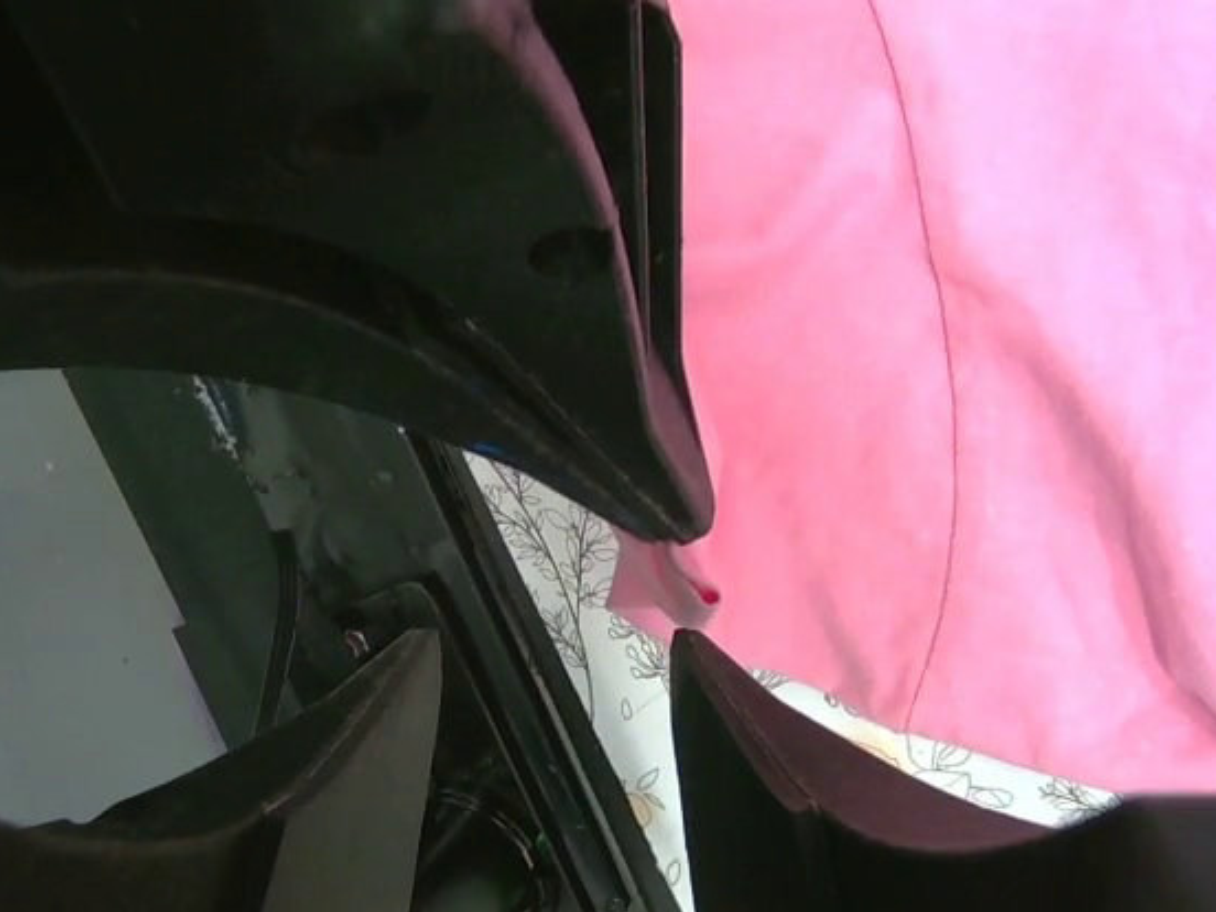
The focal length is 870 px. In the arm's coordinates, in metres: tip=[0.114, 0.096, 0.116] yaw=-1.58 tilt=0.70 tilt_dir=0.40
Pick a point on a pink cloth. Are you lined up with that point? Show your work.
Pink cloth: at (972, 265)
Where the gripper would land if lowered straight down: (675, 521)
Offset right in the image ≈ 0.070 m
Offset up in the image ≈ 0.069 m
Image right, in the arm's axes = (cos(yaw), sin(yaw)) = (cos(-1.58), sin(-1.58)) = (-0.009, -1.000)
Image up, in the arm's axes = (-sin(yaw), cos(yaw)) = (1.000, -0.009)
Move = offset right · image right + offset up · image up = 0.070 · (-0.009, -1.000) + 0.069 · (1.000, -0.009) = (0.068, -0.071) m
Target = tip + move = (0.114, 0.096) + (0.068, -0.071) = (0.182, 0.025) m
Length of the move = √(0.068² + (-0.071)²) = 0.098 m
Lined up (within 0.02 m)? 0.098 ≥ 0.02, so no
